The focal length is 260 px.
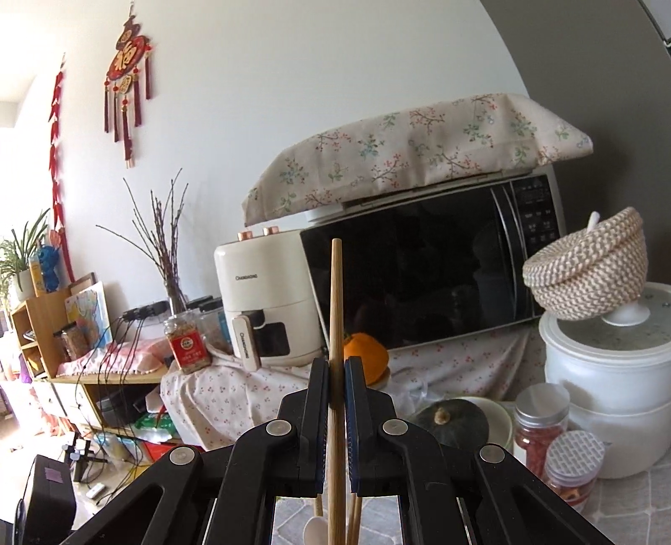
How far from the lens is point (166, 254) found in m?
0.856

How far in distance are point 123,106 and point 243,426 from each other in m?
1.317

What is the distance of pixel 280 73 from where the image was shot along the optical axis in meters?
0.788

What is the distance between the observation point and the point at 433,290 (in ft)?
1.642

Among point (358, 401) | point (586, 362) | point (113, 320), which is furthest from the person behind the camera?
point (113, 320)

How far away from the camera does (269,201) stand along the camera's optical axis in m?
0.469

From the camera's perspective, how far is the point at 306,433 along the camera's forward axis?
7.4 centimetres

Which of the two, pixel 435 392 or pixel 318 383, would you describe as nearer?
pixel 318 383

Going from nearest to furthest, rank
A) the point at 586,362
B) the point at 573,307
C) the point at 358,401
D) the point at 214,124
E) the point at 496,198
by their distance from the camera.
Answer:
1. the point at 358,401
2. the point at 586,362
3. the point at 573,307
4. the point at 496,198
5. the point at 214,124

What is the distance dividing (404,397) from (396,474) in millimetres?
410

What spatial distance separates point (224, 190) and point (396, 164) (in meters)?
0.634

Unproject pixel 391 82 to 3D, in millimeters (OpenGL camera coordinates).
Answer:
(162, 587, -748)

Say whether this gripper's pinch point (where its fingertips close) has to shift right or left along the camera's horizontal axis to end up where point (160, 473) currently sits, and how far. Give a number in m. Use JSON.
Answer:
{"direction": "left", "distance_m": 0.042}

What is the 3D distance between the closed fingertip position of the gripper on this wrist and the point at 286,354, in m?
0.529

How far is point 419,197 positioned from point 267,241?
1.026 feet

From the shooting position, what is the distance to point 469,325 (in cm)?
49.9

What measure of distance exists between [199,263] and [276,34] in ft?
2.739

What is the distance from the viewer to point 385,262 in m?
0.503

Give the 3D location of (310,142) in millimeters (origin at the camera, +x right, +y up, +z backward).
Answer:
(-43, 235, -475)

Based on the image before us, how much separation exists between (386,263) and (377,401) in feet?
1.385

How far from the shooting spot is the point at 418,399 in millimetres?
457

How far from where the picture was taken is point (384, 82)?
75.0 cm

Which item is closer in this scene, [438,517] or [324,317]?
[438,517]

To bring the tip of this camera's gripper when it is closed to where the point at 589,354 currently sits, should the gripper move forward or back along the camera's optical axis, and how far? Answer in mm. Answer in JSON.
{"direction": "forward", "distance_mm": 80}

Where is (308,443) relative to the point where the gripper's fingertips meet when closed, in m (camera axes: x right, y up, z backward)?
(-0.008, -0.005, 0.058)

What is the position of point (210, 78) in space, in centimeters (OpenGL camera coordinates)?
(-44.2, 71.7, -82.9)
